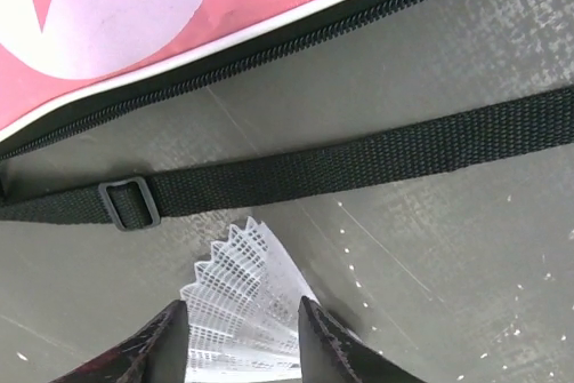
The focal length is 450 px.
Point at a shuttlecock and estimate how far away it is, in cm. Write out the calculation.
Position in the image: (244, 297)
Edge pixels: (243, 229), (253, 381)
Size in the image = sqrt((253 - 243)^2 + (381 - 229)^2) = 152 px
Physical size: about 6.0 cm
Depth = focal length * physical size / size in the image = 450 * 6.0 / 152 = 17.8 cm
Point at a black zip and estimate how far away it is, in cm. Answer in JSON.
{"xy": [388, 8], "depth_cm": 12.1}
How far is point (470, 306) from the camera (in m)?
0.181
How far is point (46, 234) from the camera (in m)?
0.200
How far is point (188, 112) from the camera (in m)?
0.159
